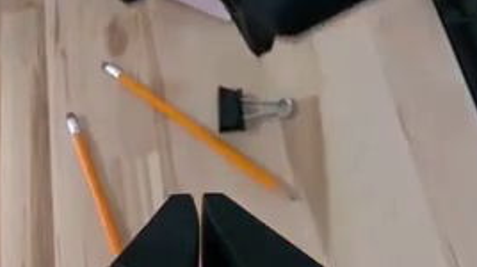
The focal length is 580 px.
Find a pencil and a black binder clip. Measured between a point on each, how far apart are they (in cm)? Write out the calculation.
Pencil: pixel (70, 118), depth: about 47.6 cm
Black binder clip: pixel (241, 109), depth: about 44.4 cm
Offset in the image plane: about 13.6 cm
Depth offset = 47.6 - 44.4 = 3.2 cm
Total distance = sqrt(offset in the image plane^2 + depth offset^2) = sqrt(13.6^2 + 3.2^2) = 14.0 cm
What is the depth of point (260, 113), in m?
0.441
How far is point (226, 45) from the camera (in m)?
0.470
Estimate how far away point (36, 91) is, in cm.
49.7
